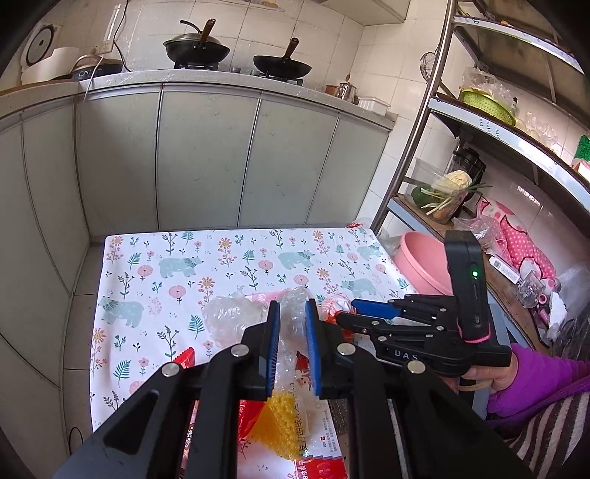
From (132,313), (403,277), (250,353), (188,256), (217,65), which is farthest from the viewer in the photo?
(217,65)

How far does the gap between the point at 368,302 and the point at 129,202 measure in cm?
100.0

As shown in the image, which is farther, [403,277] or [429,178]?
[429,178]

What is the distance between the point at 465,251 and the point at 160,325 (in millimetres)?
299

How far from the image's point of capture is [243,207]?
1.077 meters

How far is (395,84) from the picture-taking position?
3.229 feet

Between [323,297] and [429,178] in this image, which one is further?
[429,178]

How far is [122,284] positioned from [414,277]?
0.487 metres

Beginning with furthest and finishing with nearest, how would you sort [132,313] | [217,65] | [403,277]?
[217,65]
[403,277]
[132,313]

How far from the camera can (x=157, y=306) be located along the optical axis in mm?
234

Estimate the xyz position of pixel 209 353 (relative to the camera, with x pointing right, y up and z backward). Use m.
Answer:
(-0.090, -0.109, -0.211)

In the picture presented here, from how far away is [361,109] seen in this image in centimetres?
94.4

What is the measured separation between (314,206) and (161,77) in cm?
101.0

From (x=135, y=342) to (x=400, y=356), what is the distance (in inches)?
10.20

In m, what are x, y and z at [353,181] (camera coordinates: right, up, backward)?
(0.343, 0.403, -1.240)

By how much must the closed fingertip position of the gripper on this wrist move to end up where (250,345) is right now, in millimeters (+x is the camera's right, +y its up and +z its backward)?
(-18, -4, 44)

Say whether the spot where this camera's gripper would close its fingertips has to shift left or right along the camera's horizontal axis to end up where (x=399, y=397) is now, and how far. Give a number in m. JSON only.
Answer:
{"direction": "right", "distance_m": 0.037}

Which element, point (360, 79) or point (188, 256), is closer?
point (188, 256)

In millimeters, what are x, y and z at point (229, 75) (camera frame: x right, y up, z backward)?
(-241, 654, -637)

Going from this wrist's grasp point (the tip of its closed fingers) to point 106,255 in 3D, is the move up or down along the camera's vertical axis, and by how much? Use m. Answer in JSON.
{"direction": "up", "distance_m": 0.028}

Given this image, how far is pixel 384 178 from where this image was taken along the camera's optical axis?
1209mm

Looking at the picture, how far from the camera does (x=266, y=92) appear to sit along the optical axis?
74.8 centimetres

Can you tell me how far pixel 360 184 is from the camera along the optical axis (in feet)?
4.189

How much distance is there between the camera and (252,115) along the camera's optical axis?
31.28 inches

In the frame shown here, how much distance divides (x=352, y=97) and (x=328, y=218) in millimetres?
793

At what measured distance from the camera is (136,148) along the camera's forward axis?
664 millimetres

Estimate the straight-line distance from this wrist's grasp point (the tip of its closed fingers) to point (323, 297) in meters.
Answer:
0.202
